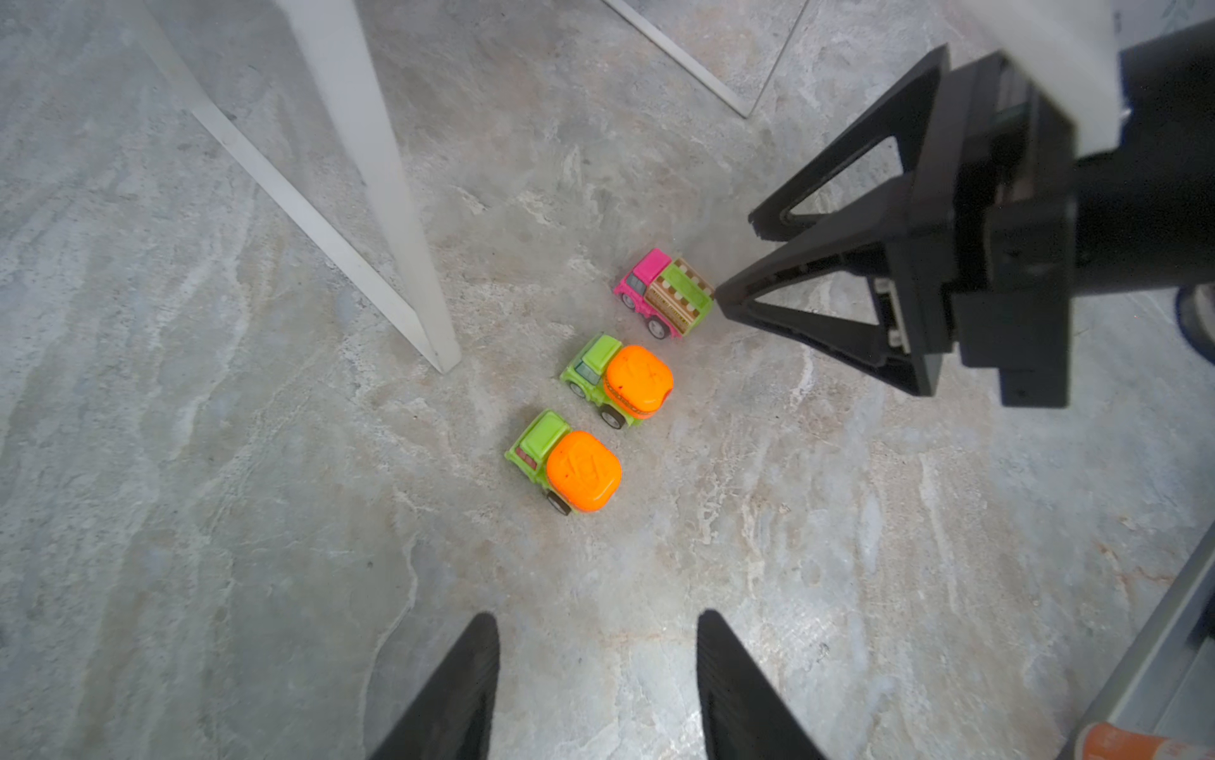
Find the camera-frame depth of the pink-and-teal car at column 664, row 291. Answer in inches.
The depth is 8.5 inches.
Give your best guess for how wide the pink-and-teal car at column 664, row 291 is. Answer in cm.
4.3 centimetres or so.
